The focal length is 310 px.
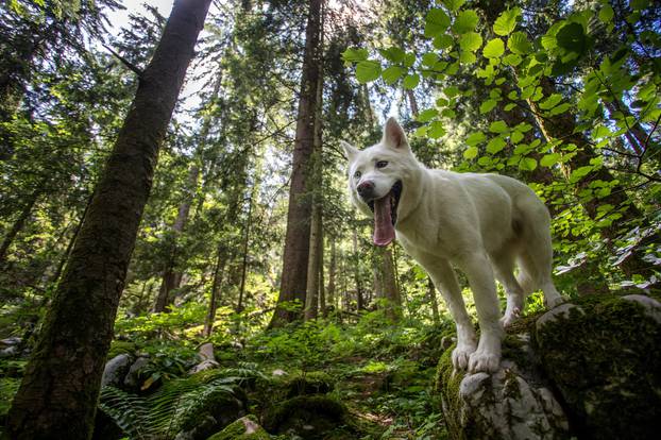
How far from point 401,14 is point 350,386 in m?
12.0

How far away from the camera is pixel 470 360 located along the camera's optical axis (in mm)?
2320

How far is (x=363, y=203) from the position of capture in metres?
2.89

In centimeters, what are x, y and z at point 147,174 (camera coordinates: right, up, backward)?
(-191, 47, -318)

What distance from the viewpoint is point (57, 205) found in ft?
31.2

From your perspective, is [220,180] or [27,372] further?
[220,180]

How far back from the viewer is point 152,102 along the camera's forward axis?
3.39 m

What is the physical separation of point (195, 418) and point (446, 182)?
3449mm

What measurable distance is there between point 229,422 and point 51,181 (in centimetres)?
875

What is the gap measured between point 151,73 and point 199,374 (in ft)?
12.2

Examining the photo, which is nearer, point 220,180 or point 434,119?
point 434,119

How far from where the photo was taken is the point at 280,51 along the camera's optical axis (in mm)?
11664

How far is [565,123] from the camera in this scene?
482 centimetres

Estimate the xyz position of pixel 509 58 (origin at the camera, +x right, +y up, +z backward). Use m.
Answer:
(1.20, 1.08, -2.04)

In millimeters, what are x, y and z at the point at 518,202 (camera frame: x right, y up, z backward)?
(2029, 190, -3305)

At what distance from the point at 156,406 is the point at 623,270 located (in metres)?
5.64

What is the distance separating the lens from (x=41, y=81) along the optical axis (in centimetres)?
1096

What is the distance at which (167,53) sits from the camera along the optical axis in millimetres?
3672

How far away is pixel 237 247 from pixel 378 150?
8.68m

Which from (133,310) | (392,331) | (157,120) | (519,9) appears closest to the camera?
(519,9)

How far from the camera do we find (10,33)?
12195mm

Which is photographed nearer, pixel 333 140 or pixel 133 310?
pixel 333 140

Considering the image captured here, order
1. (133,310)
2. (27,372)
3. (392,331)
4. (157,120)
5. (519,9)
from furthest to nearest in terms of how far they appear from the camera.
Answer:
1. (133,310)
2. (392,331)
3. (157,120)
4. (27,372)
5. (519,9)
